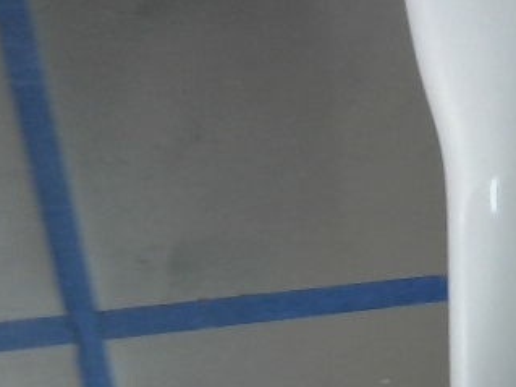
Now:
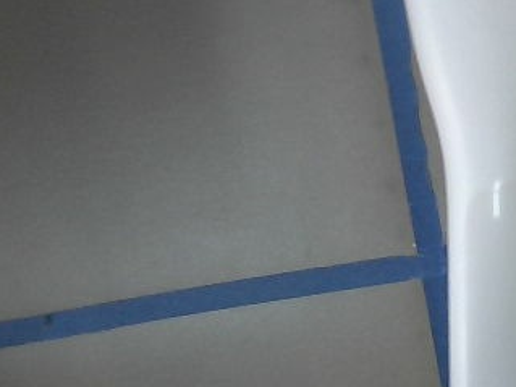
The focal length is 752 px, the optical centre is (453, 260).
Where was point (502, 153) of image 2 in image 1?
moved
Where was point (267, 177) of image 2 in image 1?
out of view
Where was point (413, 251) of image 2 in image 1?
out of view
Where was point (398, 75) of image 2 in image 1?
out of view
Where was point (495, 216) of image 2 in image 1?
moved
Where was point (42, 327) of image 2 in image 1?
out of view
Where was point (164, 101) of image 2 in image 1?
out of view
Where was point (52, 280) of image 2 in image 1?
out of view
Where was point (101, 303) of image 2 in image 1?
out of view
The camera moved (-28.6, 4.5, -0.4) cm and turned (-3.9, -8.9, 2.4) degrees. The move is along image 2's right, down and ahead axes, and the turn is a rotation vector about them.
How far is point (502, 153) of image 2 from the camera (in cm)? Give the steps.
In image 1: it moved, so can't triangulate
Estimated depth ≈ 12.6 cm
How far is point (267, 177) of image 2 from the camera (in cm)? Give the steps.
In image 1: out of view, so can't triangulate
Estimated depth ≈ 25.5 cm
